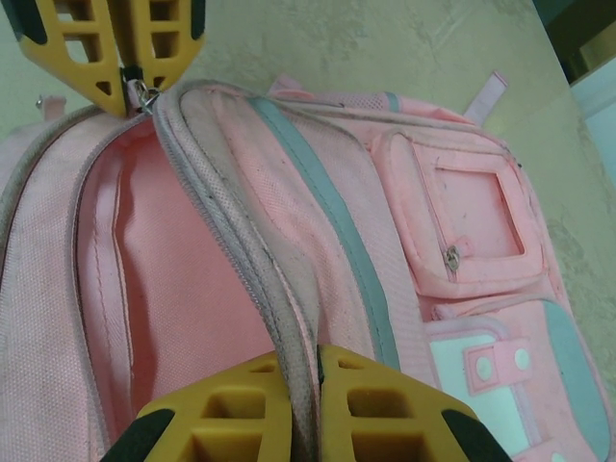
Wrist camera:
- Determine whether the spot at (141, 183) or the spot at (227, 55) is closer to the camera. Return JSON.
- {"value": "spot at (141, 183)"}
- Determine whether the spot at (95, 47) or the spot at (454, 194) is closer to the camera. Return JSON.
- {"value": "spot at (95, 47)"}
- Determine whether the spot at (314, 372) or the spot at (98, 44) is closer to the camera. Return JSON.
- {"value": "spot at (314, 372)"}
